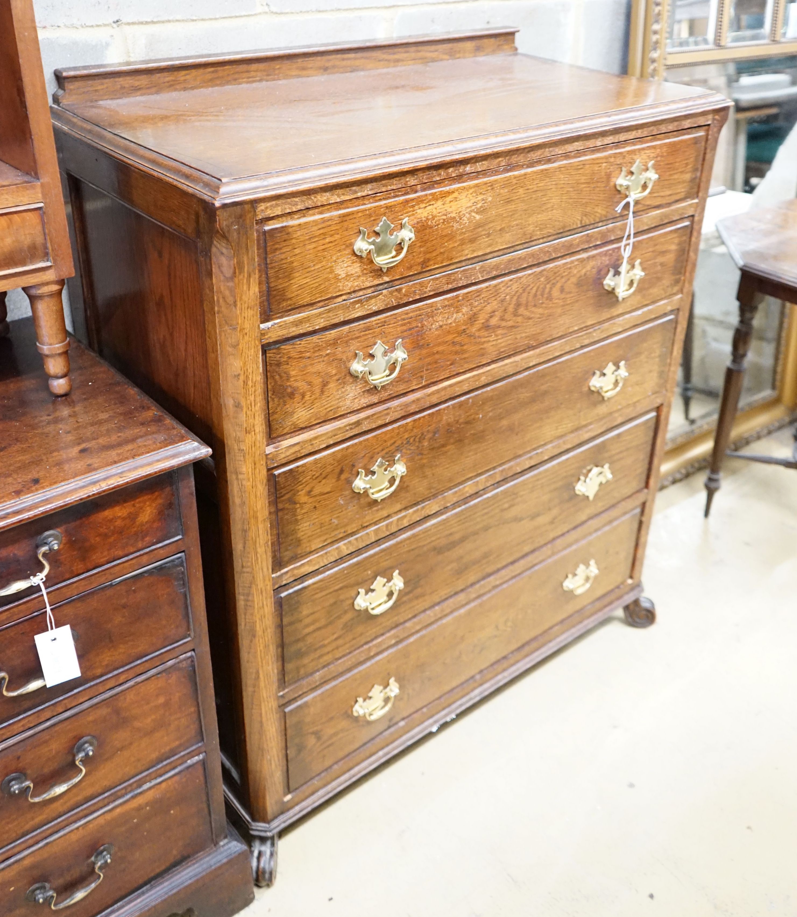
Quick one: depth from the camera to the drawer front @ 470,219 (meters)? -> 2.030
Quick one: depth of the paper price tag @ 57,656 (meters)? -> 1.850
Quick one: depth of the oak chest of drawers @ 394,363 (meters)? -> 2.045
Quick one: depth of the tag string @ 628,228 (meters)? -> 2.275
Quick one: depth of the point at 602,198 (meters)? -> 2.200
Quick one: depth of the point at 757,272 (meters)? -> 2.754
